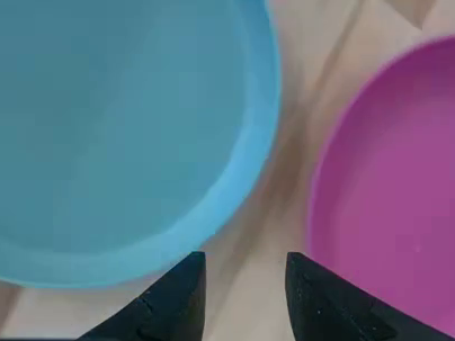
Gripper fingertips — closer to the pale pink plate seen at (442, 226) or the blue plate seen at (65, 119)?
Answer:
blue plate
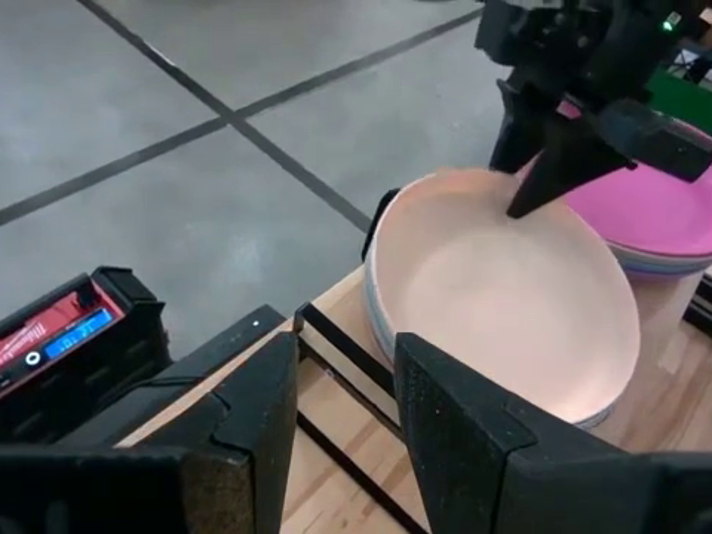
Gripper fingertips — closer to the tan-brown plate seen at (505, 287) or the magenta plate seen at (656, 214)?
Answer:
tan-brown plate
